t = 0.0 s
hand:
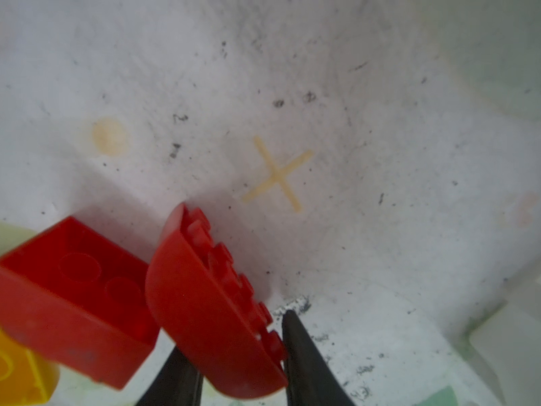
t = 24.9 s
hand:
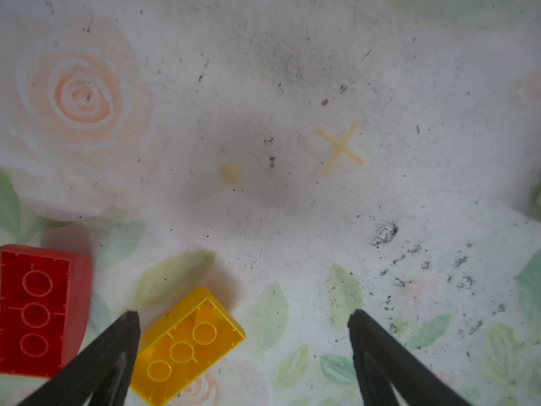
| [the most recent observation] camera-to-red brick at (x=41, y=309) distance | 10 centimetres. |
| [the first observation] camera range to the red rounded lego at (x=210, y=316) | 7 centimetres. |
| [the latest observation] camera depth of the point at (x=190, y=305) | 12 centimetres. |
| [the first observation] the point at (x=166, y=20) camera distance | 7 centimetres. |
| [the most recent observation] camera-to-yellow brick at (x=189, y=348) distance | 12 centimetres. |
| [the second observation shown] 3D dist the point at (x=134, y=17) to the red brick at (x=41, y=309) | 14 centimetres. |
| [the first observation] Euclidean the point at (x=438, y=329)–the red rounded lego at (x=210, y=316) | 13 centimetres. |
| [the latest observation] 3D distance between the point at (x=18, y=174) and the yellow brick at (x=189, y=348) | 12 centimetres. |
